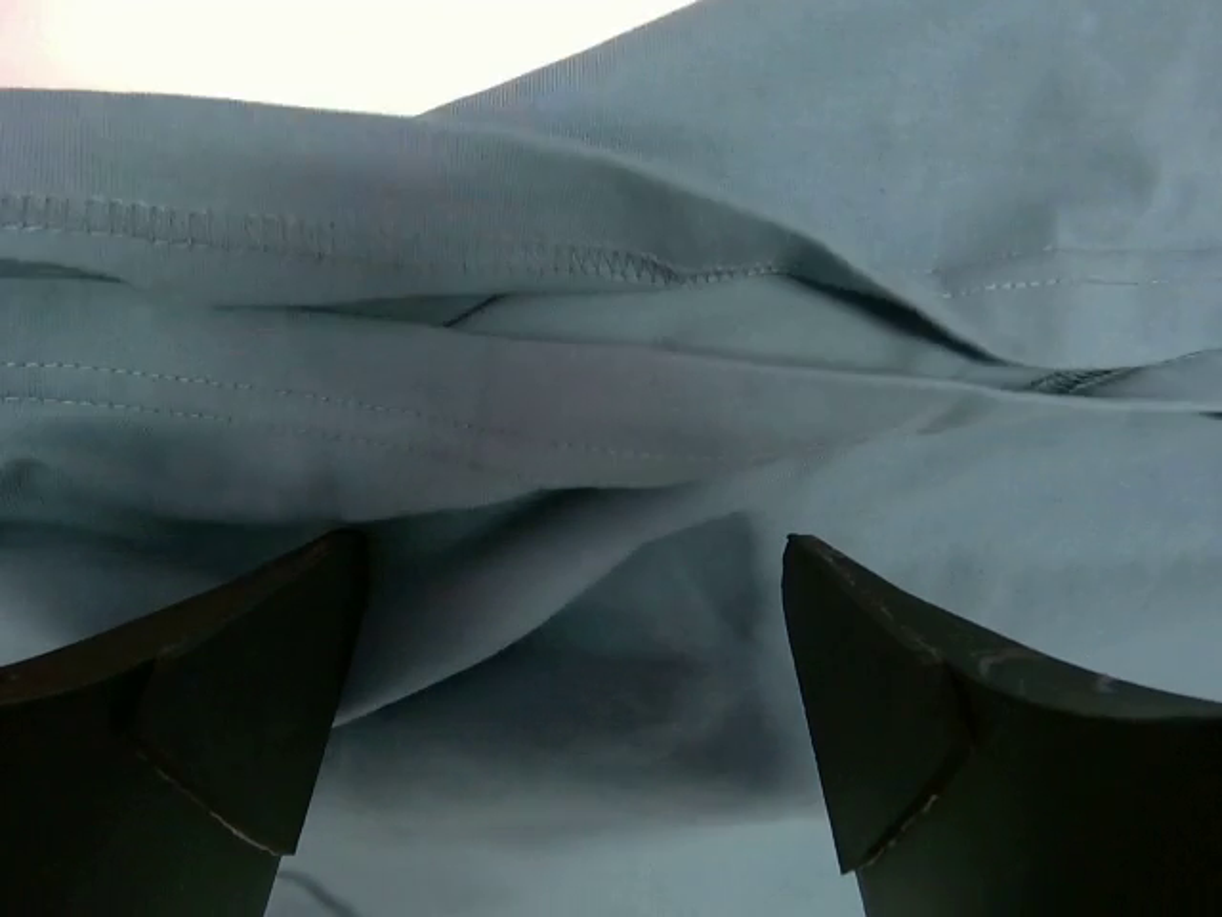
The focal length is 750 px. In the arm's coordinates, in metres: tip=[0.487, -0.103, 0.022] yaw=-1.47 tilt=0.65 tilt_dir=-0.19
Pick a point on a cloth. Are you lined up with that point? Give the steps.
Cloth: at (860, 276)
Going straight down, the gripper lands at: (569, 550)
Offset right in the image ≈ 0.050 m
Offset up in the image ≈ 0.053 m
Image right, in the arm's axes = (cos(yaw), sin(yaw)) = (cos(-1.47), sin(-1.47)) = (0.101, -0.995)
Image up, in the arm's axes = (-sin(yaw), cos(yaw)) = (0.995, 0.101)
Move = offset right × image right + offset up × image up = 0.050 × (0.101, -0.995) + 0.053 × (0.995, 0.101) = (0.058, -0.044) m
Target = tip + move = (0.487, -0.103) + (0.058, -0.044) = (0.545, -0.147) m
Length of the move = √(0.058² + (-0.044)²) = 0.073 m
Lined up (within 0.02 m)? 0.073 ≥ 0.02, so no
